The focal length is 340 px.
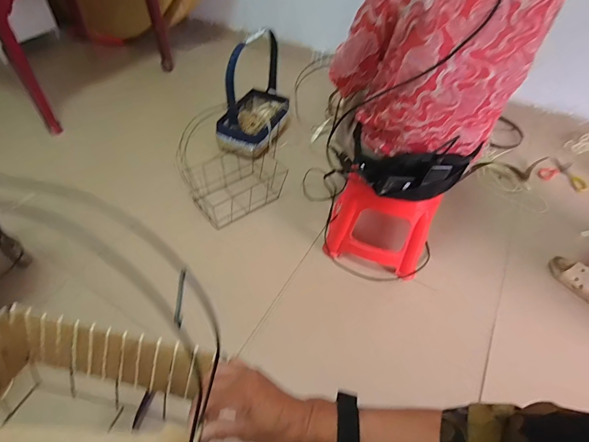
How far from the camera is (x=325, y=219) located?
1.306 m

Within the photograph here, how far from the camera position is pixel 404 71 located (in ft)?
2.414

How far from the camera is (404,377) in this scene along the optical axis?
0.985 meters

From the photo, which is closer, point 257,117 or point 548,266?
point 548,266

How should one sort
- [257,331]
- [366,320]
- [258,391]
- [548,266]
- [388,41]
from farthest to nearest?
[548,266]
[366,320]
[257,331]
[388,41]
[258,391]

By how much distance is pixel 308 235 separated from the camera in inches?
50.23

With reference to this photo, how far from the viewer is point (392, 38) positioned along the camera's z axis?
2.346 ft

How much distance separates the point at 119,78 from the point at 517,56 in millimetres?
2159

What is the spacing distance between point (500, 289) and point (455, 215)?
312 mm

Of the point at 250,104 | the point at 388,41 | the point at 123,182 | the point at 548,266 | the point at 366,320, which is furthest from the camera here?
the point at 123,182

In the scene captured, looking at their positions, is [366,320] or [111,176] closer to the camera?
[366,320]

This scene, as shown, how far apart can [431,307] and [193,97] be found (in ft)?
6.527

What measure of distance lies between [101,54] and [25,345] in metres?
2.194

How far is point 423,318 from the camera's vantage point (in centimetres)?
110.8

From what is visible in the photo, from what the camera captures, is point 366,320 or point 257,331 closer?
point 257,331

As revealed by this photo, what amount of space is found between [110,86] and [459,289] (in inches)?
87.06

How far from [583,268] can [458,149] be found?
75.0 cm

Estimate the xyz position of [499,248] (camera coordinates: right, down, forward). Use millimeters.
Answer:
(741, 100, 1302)

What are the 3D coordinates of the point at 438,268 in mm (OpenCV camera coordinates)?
(491, 164, 1208)

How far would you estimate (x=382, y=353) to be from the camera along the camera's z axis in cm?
102.3

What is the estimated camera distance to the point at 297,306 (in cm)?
101.1

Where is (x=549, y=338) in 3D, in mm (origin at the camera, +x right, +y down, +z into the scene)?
(779, 362, 1113)

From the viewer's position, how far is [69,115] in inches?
76.10
